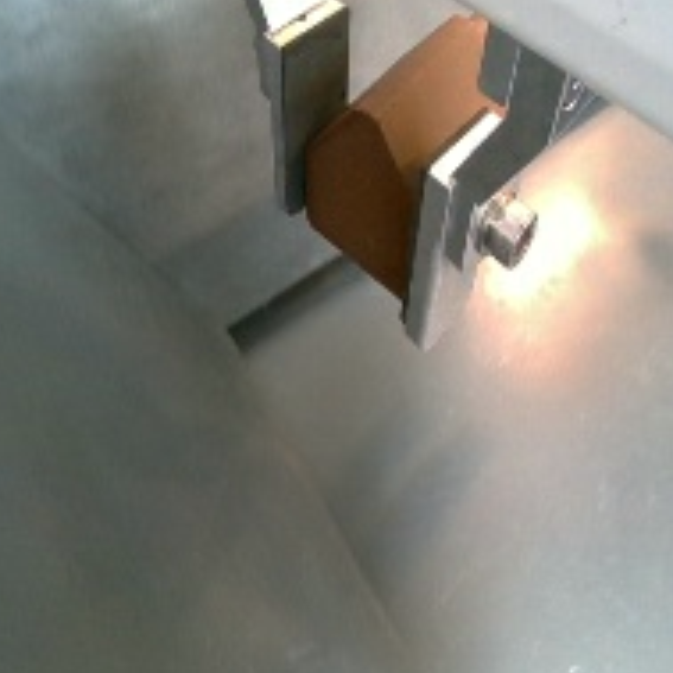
How far does the spot at pixel 172,457 lie from the point of view of this shot? (in centimeters) Round it. 14
Could you estimate how far the spot at pixel 83,343 is from the camera? (in centimeters) Round it. 14
What is the Euclidean distance between the spot at pixel 567,357 and the spot at pixel 486,236? (in centimeters) Round it. 14
